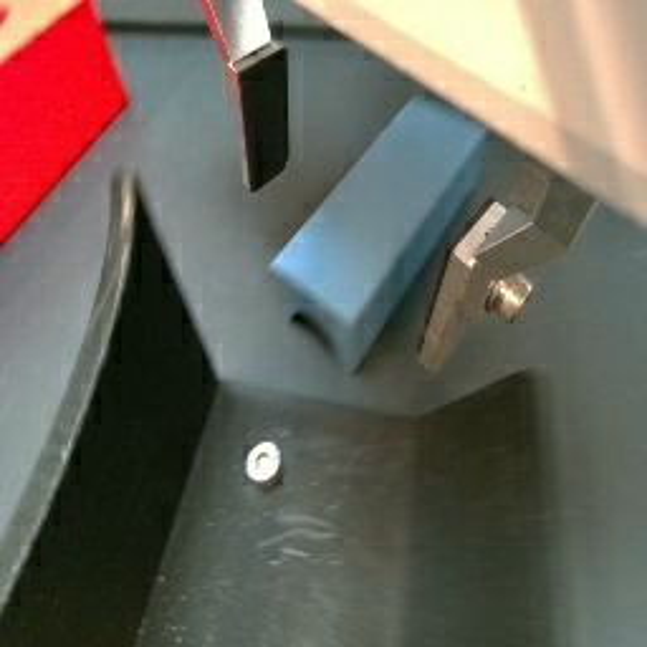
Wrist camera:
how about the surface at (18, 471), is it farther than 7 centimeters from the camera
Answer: yes
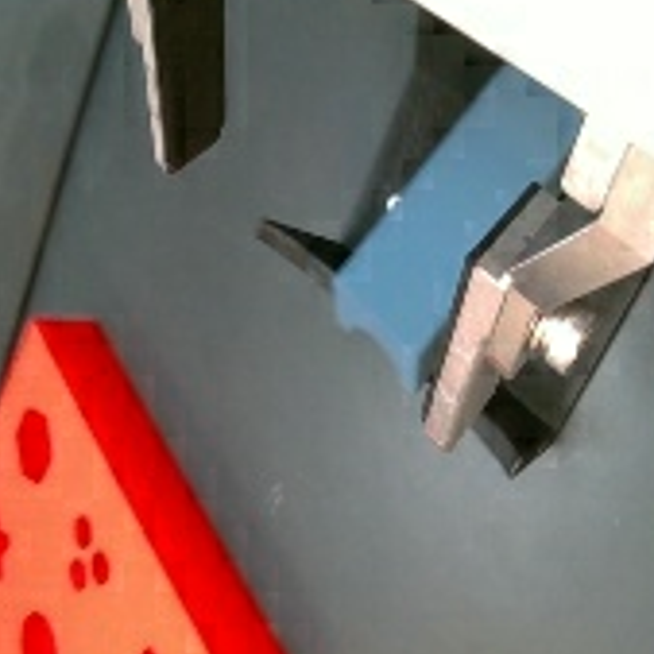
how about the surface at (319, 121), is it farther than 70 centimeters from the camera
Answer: no
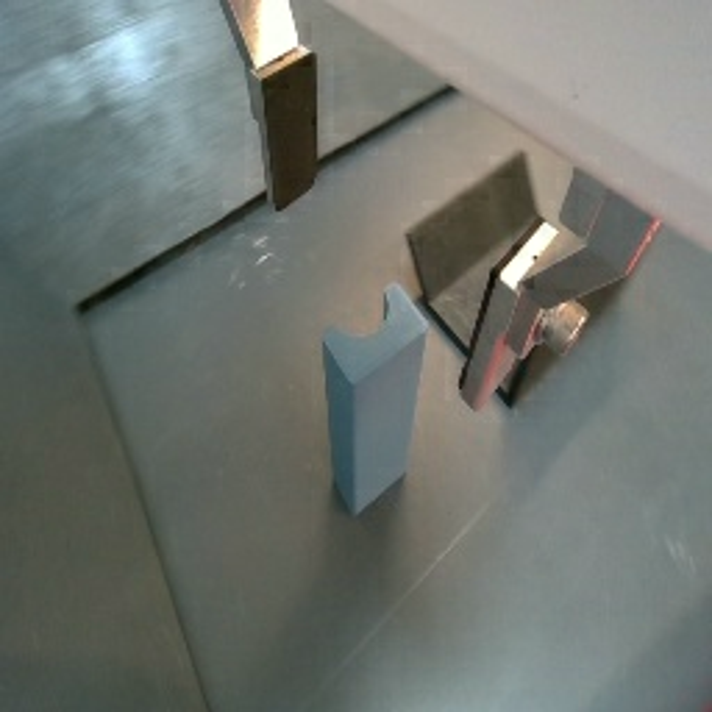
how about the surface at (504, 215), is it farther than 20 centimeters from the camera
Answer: yes
